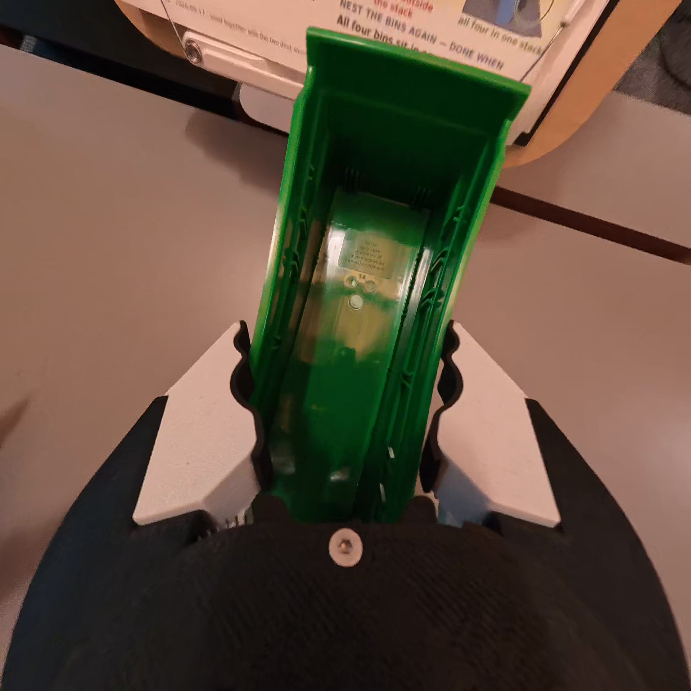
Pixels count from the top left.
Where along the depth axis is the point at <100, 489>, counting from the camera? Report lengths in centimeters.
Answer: 6.2cm.
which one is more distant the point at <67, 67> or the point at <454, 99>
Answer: The point at <67, 67>.
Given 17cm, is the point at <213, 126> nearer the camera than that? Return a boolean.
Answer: False
